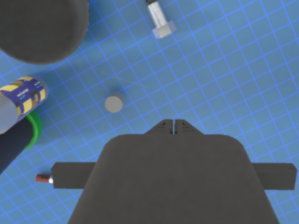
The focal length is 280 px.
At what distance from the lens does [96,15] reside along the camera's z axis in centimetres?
44.7

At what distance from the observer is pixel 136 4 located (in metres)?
0.434

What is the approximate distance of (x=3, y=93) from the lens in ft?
1.335

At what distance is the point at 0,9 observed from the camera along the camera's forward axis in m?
0.430

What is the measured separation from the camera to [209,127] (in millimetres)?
508

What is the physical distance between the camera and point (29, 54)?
0.440 m

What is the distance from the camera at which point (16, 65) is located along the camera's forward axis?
1.613ft

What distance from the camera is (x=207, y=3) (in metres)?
0.423

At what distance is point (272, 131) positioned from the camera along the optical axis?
50.0 centimetres
